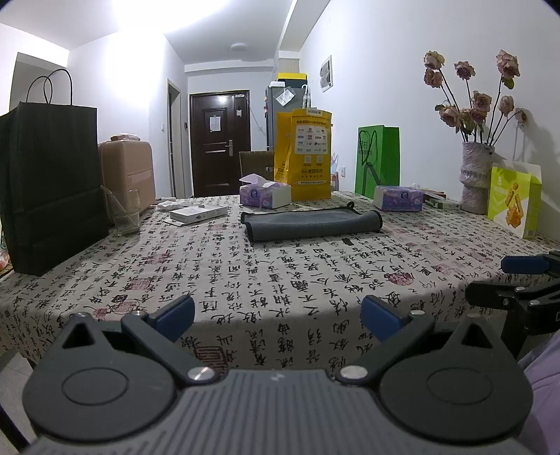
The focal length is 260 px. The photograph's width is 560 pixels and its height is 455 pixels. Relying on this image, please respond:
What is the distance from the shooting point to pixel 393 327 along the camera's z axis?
0.100 m

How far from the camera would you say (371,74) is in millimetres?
1492

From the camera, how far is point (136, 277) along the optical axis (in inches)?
13.93

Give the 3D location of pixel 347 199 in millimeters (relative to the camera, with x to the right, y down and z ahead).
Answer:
(238, -119, 888)

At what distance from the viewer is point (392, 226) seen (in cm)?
57.4

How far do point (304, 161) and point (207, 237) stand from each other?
43.4cm

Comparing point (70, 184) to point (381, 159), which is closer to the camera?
point (70, 184)

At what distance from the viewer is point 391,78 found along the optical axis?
1.275 m

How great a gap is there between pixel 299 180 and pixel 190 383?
81.1cm

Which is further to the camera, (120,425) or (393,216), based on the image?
(393,216)

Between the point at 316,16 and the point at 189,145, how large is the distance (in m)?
3.325

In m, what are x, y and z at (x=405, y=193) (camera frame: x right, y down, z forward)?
(0.364, -0.116, 0.687)

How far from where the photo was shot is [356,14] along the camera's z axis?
57.22 inches

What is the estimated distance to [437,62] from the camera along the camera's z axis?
0.605 m

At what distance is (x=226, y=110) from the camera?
179.62 inches

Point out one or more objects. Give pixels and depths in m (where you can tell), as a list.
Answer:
- tall yellow paper bag (308,154): 0.805 m
- clear drinking glass (124,211)
- purple tissue box (264,193): 0.748 m

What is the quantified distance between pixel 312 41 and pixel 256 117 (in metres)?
2.155

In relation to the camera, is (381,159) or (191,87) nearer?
(381,159)
